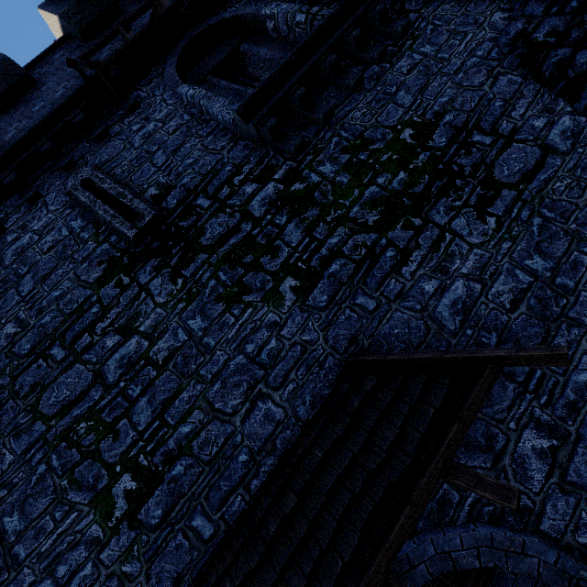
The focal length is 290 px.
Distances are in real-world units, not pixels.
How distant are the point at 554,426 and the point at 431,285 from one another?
207 cm

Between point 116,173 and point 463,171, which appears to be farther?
point 116,173

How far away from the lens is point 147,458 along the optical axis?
3977mm

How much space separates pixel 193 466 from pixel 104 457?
1344 mm

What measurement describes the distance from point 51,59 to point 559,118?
11.6 metres

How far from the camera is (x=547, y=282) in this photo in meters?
3.90

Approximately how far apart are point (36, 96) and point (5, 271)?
4.66 meters

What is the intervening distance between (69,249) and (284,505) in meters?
5.83

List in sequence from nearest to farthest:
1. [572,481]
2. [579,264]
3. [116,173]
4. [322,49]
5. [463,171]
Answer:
[572,481] < [579,264] < [463,171] < [322,49] < [116,173]

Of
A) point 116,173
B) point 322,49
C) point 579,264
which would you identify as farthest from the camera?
point 116,173

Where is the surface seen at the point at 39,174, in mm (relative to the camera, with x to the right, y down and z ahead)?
(-5765, -2700, 6672)

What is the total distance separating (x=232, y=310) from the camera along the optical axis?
4.57 metres

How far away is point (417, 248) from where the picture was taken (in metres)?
4.40

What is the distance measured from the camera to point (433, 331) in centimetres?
393

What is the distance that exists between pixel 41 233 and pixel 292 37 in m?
7.42

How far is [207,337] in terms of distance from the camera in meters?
4.47

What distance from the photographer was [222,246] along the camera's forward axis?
505 cm

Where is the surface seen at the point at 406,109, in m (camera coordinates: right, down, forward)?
(2.10, -3.42, 5.45)

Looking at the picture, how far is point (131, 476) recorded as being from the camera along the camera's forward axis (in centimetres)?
392

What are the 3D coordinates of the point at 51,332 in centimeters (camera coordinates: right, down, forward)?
(-413, 67, 501)

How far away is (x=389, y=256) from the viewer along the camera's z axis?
14.6 feet

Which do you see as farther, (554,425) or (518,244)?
(518,244)

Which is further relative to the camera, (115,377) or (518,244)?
(115,377)
